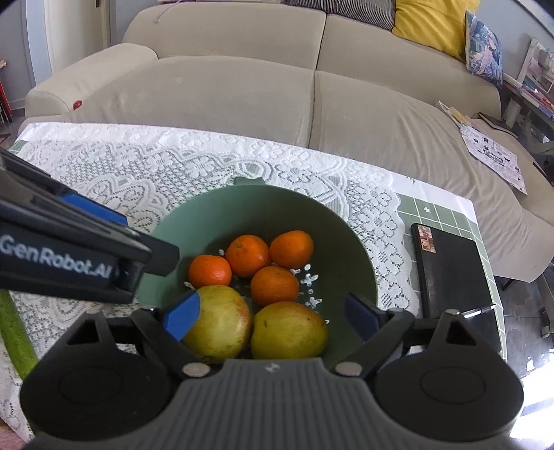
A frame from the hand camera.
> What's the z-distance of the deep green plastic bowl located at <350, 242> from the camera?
23.7cm
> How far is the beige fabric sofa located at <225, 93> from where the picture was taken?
60.5cm
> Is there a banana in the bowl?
No, there is no banana in the bowl.
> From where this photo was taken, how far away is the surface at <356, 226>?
35.5cm
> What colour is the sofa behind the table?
The sofa is beige.
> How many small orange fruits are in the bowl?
Four
